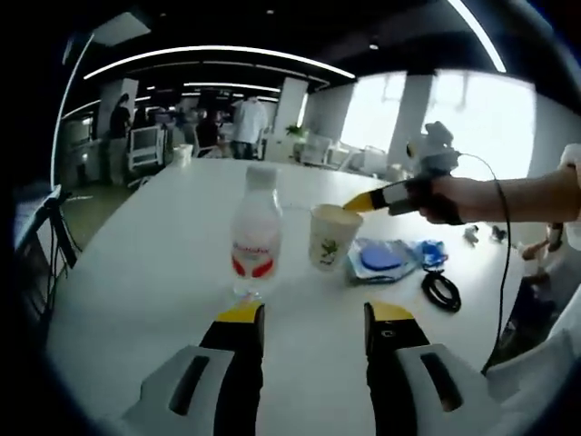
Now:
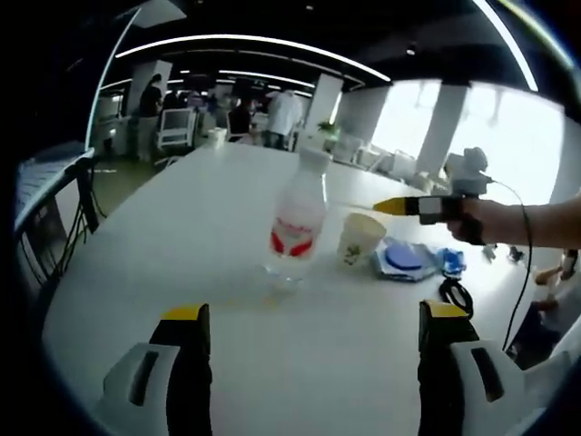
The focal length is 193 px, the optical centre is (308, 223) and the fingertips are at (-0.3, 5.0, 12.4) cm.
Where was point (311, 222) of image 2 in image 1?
[268, 243]
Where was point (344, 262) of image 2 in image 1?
[320, 267]
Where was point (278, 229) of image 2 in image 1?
[236, 252]
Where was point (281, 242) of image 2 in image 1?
[241, 265]
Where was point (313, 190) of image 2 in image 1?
[265, 209]
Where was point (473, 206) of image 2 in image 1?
[444, 185]
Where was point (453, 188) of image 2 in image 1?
[420, 168]
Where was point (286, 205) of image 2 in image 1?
[240, 228]
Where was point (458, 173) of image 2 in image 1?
[423, 151]
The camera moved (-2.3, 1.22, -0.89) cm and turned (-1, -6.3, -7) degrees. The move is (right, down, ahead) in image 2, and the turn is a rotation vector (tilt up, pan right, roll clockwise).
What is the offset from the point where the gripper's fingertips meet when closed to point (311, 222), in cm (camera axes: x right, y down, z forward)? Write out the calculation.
Match in image 1: (268, 243)
Lens distortion: small
Without the rotation = (268, 243) rotated by (1, 6.3, 7) degrees = (288, 236)
Disparity in x = 288 - 311 = -23 px
Pixels from centre = 288 - 308 = -20 px
Depth = (focal length * move right - pixels from centre * move ahead) / disparity = (193 * (-2.3) - (-20) * (-0.89)) / (-23) = (-443.9 - 17.8) / (-23) = -461.7 / (-23) = 20.1 cm
Right of the camera = (x - centre x) * depth / focal length = (311 - 308) * 20.1 / 193 = 0.3 cm
Down from the camera = (y - centre y) * depth / focal length = (222 - 223) * 20.1 / 193 = -0.1 cm
From the fingertips = (right, down, depth) - fingertips = (0.3, -0.1, 20.1) - (-0.3, 5.0, 12.4) = (0.6, -5.1, 7.7) cm
If I closed now, would that point be between the fingertips? no
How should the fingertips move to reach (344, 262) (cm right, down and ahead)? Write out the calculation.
Match in image 1: (320, 267)
Lens distortion: small
Without the rotation = (320, 267) rotated by (1, 6.3, 7) degrees = (336, 266)
Disparity in x = 336 - 344 = -8 px, too small to triangulate
Depth ~ 31.4 cm
Right of the camera ~ 6.0 cm
Down from the camera ~ 6.6 cm
From the fingertips = (right, down, depth) - fingertips = (6.0, 6.6, 31.4) - (-0.3, 5.0, 12.4) = (6.3, 1.6, 19.0) cm
If I closed now, would that point be between the fingertips? no
